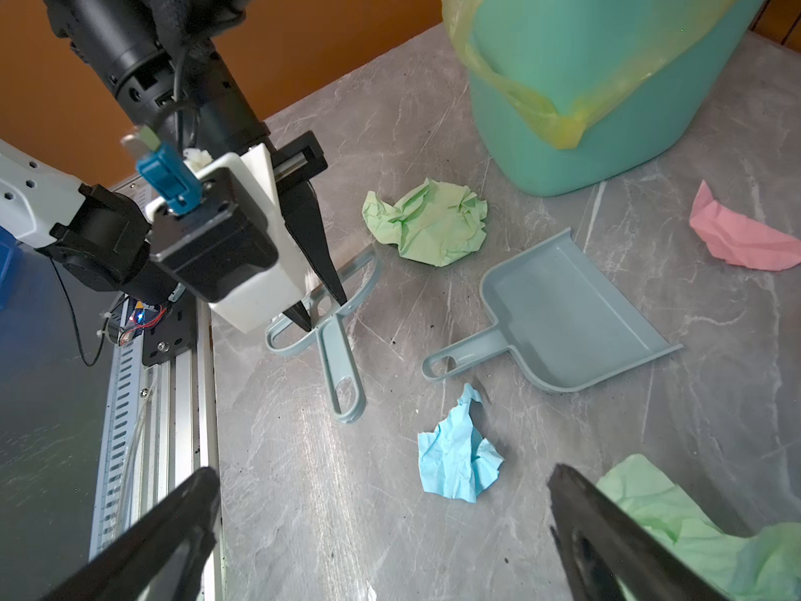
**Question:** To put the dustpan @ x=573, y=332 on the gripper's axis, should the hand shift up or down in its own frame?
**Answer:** down

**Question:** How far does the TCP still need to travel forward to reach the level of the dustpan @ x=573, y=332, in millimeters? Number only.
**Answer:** 183

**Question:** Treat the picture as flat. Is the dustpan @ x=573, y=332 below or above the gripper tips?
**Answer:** above

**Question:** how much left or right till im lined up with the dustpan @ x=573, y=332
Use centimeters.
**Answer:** 16.8 right

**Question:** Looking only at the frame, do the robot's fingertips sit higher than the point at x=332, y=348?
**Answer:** no

